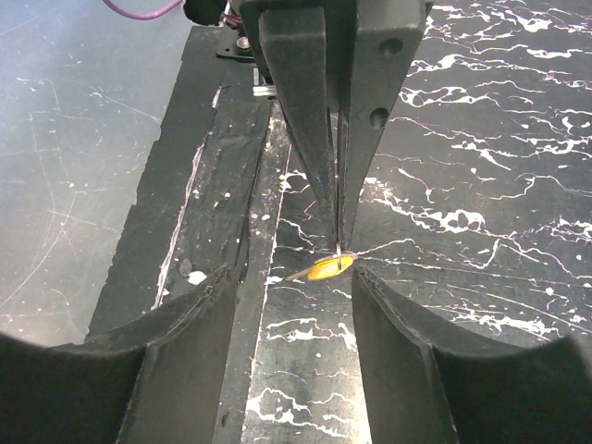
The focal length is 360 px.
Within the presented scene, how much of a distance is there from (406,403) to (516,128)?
0.423 meters

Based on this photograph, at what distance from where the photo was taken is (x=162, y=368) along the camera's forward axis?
67mm

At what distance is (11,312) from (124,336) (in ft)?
1.115

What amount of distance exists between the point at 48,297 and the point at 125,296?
0.237 feet

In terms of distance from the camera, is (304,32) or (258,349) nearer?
(304,32)

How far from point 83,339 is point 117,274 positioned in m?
0.062

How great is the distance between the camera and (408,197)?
1.210ft

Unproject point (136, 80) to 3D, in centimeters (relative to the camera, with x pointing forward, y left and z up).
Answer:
(44.1, 19.6, 17.7)

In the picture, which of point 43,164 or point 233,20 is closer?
point 43,164

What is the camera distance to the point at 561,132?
1.309ft

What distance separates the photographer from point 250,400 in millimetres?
295

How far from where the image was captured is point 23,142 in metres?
0.406

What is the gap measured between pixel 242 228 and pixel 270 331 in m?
0.106

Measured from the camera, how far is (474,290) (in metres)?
0.328

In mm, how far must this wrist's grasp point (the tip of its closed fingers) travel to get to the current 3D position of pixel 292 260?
194

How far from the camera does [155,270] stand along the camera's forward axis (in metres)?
0.341

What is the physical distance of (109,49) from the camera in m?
0.465

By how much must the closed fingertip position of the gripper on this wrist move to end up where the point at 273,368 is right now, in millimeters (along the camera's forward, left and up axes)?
(155, 18, -100)

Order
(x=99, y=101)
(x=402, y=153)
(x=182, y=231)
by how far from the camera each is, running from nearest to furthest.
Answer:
1. (x=182, y=231)
2. (x=402, y=153)
3. (x=99, y=101)

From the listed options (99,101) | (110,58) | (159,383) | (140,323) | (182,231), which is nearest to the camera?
(159,383)

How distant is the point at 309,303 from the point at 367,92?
0.225 meters

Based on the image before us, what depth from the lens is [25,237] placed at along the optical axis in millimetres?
357

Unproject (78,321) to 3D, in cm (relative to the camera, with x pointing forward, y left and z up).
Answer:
(32.2, 19.6, -8.6)

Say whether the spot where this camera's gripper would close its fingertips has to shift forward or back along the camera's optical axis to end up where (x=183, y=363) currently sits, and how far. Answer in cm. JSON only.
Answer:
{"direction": "back", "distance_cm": 6.9}

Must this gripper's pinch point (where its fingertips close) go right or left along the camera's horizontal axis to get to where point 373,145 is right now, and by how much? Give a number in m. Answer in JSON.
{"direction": "right", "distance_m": 0.035}

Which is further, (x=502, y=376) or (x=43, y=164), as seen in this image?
(x=43, y=164)

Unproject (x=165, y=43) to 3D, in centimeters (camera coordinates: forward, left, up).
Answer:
(46.7, 17.0, 23.6)
